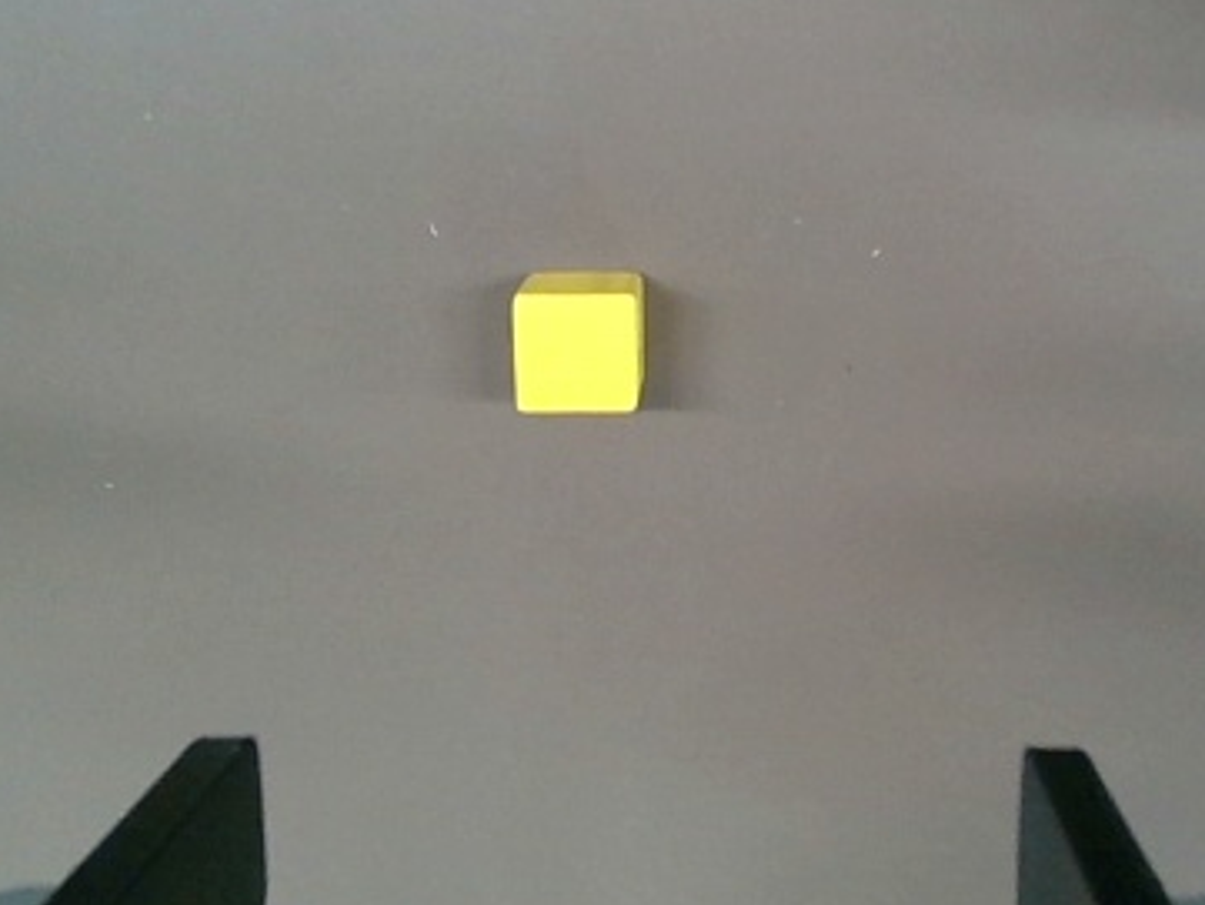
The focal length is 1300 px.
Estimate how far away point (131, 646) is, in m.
0.608
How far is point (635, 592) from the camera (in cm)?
59.6
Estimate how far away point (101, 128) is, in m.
0.554
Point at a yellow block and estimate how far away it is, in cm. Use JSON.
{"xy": [579, 318], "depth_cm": 51.6}
